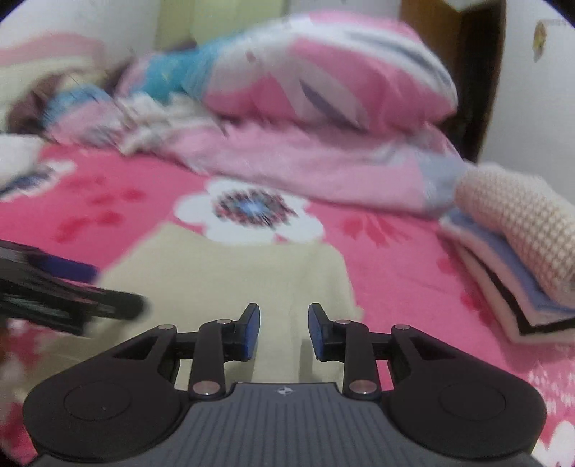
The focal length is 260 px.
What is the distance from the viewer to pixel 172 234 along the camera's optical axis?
0.25 meters

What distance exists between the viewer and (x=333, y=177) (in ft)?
1.65

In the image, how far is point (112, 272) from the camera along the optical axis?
200mm

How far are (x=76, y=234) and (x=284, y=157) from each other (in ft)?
1.36

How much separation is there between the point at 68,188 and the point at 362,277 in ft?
1.95

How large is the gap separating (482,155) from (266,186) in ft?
6.19

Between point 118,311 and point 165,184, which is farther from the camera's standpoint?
point 165,184

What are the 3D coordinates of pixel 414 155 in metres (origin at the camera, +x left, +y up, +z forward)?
(-0.309, 0.214, 0.561)

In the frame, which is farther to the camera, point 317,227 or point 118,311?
point 317,227

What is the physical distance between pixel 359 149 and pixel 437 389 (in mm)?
593

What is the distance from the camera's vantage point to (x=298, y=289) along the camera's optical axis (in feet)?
0.71

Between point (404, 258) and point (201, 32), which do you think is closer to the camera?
point (404, 258)

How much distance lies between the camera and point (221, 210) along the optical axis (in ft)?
1.39

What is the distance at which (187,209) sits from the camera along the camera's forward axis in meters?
0.42

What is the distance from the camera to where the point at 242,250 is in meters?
0.25

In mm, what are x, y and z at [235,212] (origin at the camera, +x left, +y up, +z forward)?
(79, 52, 423)

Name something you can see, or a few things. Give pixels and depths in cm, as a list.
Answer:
- cream garment (251, 280): 21.7 cm

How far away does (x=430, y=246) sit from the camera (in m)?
0.42
